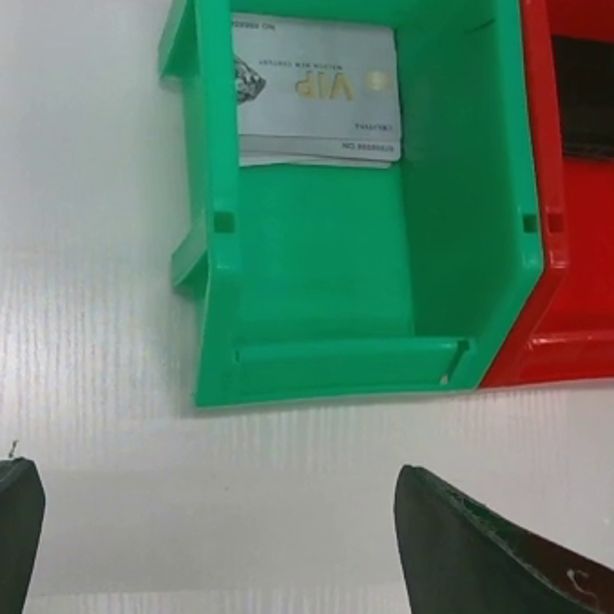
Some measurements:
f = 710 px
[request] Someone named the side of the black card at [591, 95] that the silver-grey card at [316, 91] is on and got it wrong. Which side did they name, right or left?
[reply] Right.
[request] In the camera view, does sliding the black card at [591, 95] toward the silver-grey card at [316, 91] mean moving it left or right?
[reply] Left.
